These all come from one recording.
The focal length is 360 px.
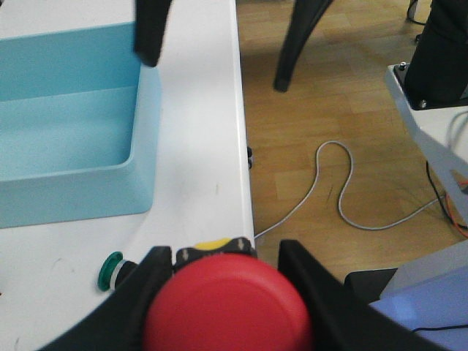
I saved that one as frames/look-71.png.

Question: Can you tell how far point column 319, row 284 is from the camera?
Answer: Roughly 0.081 metres

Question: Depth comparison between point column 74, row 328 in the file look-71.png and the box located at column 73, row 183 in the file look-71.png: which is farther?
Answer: The box located at column 73, row 183 in the file look-71.png

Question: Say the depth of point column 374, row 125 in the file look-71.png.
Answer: Roughly 1.411 metres

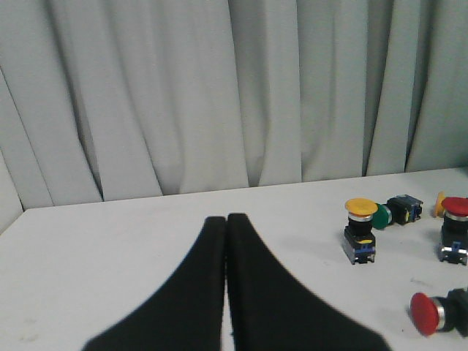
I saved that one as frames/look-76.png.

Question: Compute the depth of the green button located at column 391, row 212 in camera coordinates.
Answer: Roughly 0.551 metres

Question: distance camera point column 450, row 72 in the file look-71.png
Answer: Roughly 0.401 metres

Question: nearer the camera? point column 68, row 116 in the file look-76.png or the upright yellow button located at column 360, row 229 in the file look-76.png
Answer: The upright yellow button located at column 360, row 229 in the file look-76.png

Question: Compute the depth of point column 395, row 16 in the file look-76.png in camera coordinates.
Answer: Roughly 0.584 metres

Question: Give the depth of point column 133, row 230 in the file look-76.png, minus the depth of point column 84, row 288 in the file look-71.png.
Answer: 0.230 metres

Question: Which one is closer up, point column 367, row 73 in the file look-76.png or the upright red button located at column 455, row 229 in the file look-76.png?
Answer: The upright red button located at column 455, row 229 in the file look-76.png

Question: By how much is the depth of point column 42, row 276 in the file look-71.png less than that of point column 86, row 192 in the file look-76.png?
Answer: 0.308 metres

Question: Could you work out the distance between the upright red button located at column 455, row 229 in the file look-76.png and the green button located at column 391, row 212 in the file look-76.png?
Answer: Roughly 0.107 metres

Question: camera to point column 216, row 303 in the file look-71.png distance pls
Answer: Roughly 0.074 metres

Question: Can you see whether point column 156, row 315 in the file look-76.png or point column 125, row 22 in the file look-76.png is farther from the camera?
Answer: Point column 125, row 22 in the file look-76.png

